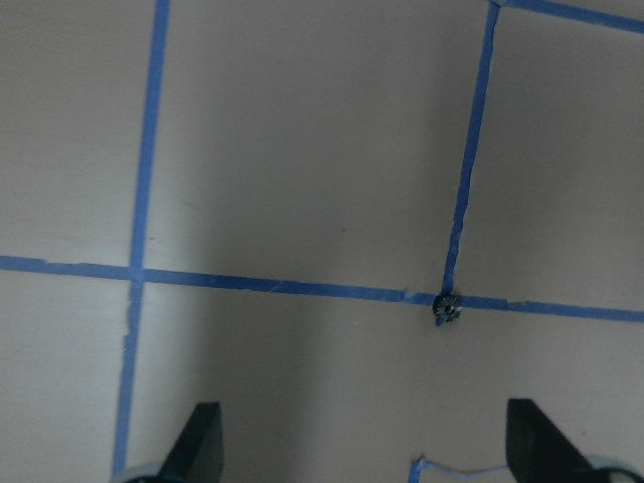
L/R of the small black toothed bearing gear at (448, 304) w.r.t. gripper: right
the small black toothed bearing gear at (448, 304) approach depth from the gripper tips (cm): 22.3
